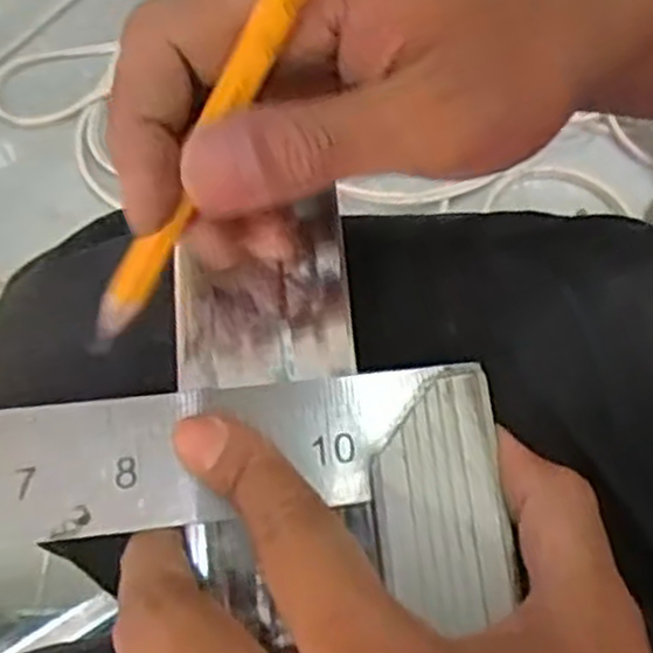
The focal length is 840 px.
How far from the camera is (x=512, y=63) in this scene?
0.200 metres

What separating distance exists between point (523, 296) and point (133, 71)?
16.4 cm

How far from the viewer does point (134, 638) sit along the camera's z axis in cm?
19.7

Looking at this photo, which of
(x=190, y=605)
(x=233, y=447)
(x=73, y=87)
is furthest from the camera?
(x=73, y=87)

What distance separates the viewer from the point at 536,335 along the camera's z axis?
294mm

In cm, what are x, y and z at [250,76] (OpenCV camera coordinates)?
(-1.7, -5.8, 18.9)

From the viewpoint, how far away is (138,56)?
0.183m

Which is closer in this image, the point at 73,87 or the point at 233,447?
the point at 233,447

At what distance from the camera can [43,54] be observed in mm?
878

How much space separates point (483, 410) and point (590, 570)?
0.053m

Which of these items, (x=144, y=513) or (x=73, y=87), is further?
(x=73, y=87)

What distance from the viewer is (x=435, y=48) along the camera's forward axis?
193 mm

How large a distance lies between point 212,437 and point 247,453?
0.013 meters

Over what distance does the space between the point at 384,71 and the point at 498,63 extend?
28mm

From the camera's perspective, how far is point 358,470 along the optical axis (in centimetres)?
23.8

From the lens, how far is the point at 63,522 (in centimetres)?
23.3

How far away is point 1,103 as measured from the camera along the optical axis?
0.840 m

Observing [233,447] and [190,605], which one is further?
[233,447]

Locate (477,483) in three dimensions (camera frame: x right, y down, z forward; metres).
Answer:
(0.042, 0.043, 0.236)

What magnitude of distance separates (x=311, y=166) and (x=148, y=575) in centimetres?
10.3

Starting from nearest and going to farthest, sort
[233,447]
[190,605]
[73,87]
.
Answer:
[190,605] → [233,447] → [73,87]

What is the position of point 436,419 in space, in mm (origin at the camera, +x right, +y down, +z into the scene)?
(32, 26, 241)
